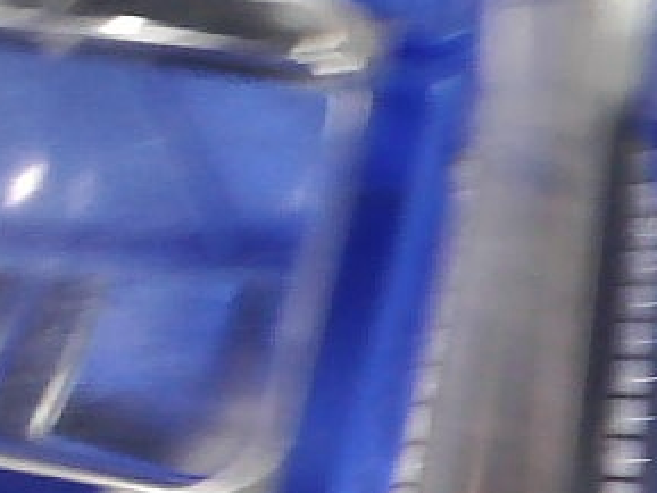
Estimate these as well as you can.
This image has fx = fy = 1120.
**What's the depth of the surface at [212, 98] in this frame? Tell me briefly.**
Estimated at 38.6 centimetres.

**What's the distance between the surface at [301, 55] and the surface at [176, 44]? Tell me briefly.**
roughly 4.3 centimetres

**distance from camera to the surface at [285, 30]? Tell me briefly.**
Roughly 38.1 centimetres from the viewpoint.

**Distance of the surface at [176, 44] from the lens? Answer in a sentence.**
The depth is 38.9 centimetres.

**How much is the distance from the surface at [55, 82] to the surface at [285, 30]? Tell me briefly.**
Around 8.2 centimetres, point to point.

